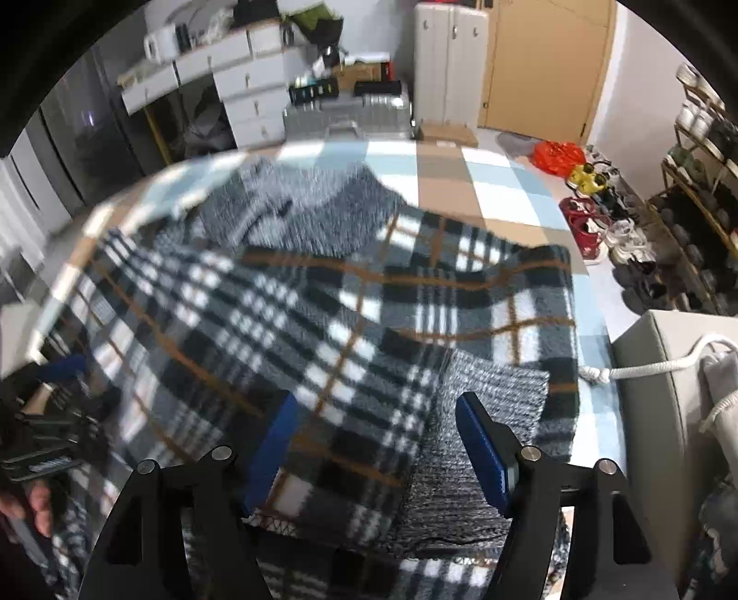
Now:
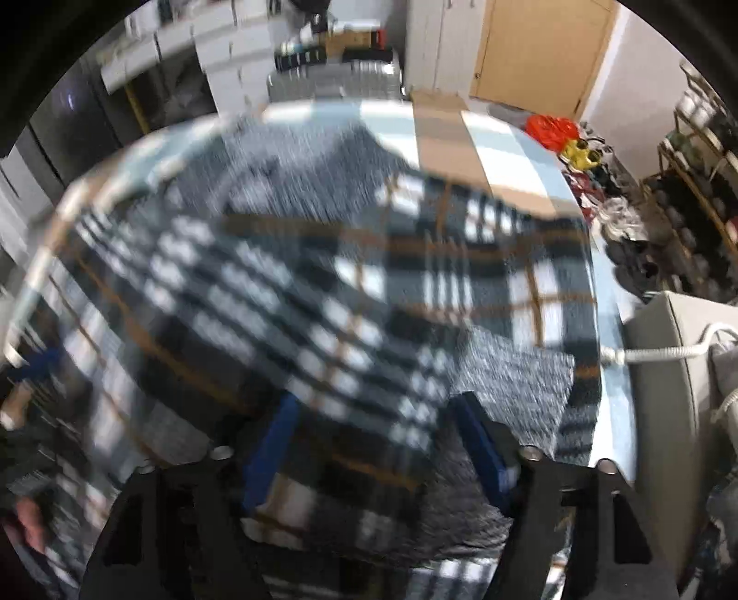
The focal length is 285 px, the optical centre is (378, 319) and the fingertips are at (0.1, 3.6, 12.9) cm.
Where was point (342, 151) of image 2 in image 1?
[348, 193]
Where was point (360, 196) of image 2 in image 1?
[362, 233]
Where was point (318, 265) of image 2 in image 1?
[323, 292]
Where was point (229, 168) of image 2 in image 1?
[248, 208]
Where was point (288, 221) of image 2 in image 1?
[299, 256]
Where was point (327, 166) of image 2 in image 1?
[334, 207]
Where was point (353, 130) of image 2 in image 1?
[358, 172]
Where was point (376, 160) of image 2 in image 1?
[378, 201]
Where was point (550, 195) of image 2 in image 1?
[543, 226]
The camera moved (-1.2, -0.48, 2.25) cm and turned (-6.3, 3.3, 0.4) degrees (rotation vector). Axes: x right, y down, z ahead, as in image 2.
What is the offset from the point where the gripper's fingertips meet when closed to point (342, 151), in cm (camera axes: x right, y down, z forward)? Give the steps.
In image 1: (348, 193)
Lens distortion: too large to triangulate
Depth ≈ 19.3 cm
Right of the camera ≈ -2.8 cm
Down from the camera ≈ -13.1 cm
From the fingertips = (right, down, depth) − fingertips = (-2.8, -13.1, 19.3) − (0.1, 3.6, 12.9) = (-2.9, -16.7, 6.4) cm
Between the fingers? no
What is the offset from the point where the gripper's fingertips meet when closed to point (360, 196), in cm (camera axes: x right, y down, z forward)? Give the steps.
In image 1: (362, 233)
Lens distortion: small
With the camera's turn undone = (362, 233) rotated by (6.3, -3.3, -0.4) degrees = (344, 197)
Parallax in x = 344 − 360 = -16 px
Pixels from centre = 344 − 378 = -34 px
Depth = (focal length × move right − pixels from centre × move ahead) / parallax = (285 × (-1.2) − (-34) × 2.25) / (-16) = (-342 − (-76.5)) / (-16) = -265.5 / (-16) = 16.6 cm
Right of the camera ≈ -1.1 cm
Down from the camera ≈ -7.7 cm
From the fingertips = (right, down, depth) − fingertips = (-1.1, -7.7, 16.6) − (0.1, 3.6, 12.9) = (-1.2, -11.3, 3.7) cm
Between the fingers? no
